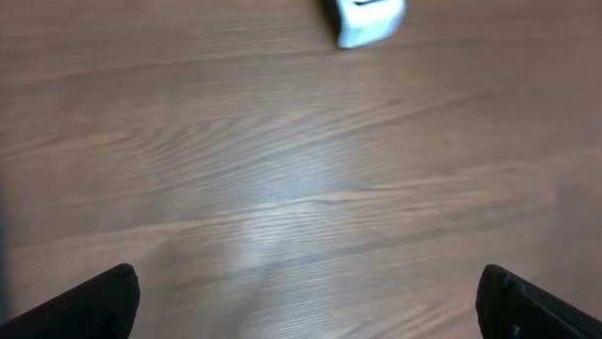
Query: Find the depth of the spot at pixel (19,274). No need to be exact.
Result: 35cm
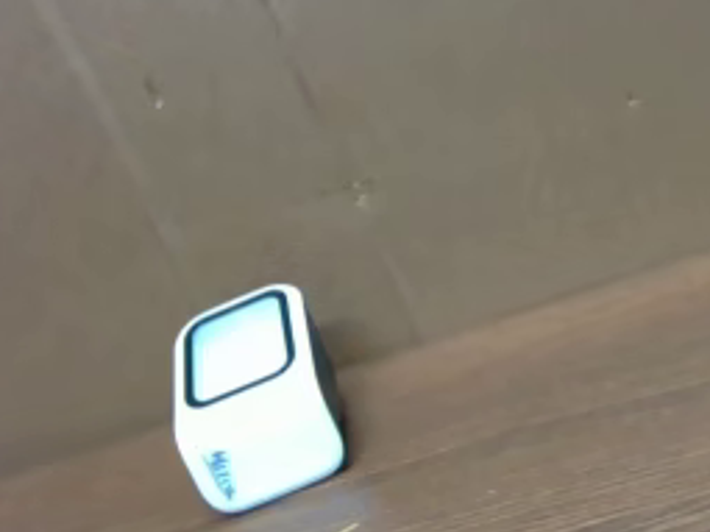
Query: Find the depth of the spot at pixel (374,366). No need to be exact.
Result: 66cm
